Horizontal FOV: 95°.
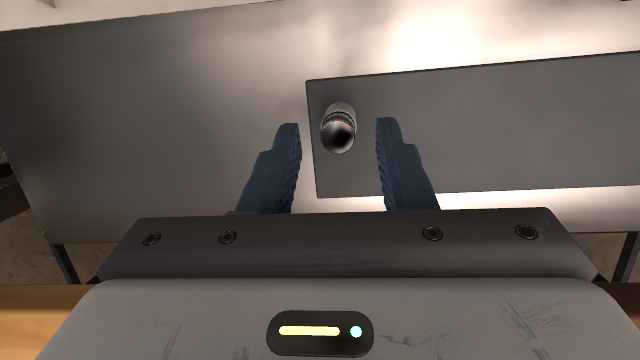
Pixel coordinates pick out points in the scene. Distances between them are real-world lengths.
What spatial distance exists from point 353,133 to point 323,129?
17mm

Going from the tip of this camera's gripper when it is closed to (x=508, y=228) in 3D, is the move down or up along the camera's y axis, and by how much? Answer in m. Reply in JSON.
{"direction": "down", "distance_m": 0.035}

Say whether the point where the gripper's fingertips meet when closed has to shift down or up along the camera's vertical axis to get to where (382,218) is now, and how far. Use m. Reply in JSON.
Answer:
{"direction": "down", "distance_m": 0.034}

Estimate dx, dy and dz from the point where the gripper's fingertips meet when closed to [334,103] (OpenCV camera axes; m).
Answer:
(0.001, -0.035, 0.063)

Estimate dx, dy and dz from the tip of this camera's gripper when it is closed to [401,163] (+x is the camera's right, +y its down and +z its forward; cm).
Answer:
(2.2, 1.7, -4.6)

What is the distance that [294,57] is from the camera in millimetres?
225

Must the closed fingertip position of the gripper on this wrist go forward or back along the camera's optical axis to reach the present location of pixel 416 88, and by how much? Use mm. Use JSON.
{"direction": "forward", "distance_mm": 57}

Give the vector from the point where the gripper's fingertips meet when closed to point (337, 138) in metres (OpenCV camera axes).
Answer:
(0.000, 0.000, 0.010)

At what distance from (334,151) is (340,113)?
2.9 centimetres

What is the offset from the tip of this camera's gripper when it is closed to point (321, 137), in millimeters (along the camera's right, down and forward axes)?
(-9, -1, 10)

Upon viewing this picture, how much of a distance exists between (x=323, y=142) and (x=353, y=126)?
2.2 cm

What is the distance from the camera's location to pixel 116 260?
0.238ft

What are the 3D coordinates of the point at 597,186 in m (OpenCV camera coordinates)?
(0.220, 0.005, 0.234)

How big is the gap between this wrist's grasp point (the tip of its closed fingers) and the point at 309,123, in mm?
80

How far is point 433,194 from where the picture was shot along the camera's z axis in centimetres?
10.0

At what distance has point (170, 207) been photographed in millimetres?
286

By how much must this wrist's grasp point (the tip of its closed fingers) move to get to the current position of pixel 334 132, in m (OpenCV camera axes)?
(-0.001, -0.004, 0.008)

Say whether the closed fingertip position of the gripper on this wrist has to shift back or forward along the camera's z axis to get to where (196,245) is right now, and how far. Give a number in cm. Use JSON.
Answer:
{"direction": "back", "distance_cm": 8.8}

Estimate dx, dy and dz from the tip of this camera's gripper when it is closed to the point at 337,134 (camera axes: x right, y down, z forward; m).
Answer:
(0.000, -0.002, 0.009)

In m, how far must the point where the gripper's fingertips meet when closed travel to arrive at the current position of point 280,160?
0.046
